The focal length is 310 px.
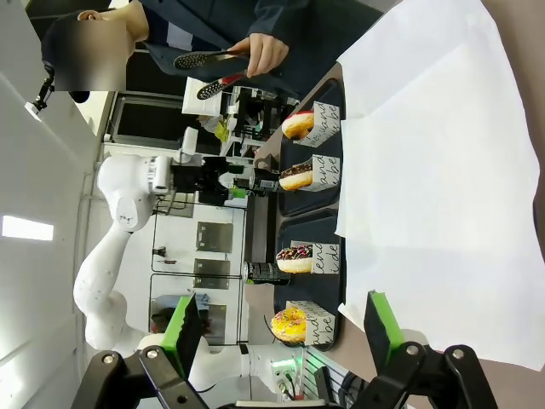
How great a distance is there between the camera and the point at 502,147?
214mm

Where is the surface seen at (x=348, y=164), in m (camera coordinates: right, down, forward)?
(0.122, -0.076, 0.454)

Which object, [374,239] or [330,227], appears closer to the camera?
[374,239]

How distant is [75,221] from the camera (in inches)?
127.24

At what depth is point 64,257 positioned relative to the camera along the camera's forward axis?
2.96 metres

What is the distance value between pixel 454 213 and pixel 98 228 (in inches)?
162.04

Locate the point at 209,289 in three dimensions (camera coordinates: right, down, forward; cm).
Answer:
(-71.0, 91.8, 368.6)

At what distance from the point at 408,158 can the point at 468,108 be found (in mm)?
103

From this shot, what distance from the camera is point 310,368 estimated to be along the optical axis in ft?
2.63

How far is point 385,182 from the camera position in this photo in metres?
0.38

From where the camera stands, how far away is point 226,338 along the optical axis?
3.62 m

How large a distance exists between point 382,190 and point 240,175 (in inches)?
12.59

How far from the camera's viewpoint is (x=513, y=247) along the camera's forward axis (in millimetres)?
200

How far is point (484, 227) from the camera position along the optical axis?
0.767 feet

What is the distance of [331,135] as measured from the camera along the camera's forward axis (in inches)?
21.49

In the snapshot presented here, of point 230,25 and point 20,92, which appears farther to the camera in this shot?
point 20,92

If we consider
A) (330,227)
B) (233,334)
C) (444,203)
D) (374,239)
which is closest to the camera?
(444,203)

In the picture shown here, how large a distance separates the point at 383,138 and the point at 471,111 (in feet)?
0.49

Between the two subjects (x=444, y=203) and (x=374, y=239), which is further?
(x=374, y=239)

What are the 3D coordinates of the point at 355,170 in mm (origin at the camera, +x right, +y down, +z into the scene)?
(128, -63, 440)

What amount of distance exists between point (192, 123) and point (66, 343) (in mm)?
3276

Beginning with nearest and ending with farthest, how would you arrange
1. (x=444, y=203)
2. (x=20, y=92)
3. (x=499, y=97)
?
(x=499, y=97) → (x=444, y=203) → (x=20, y=92)

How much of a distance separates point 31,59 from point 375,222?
3013mm
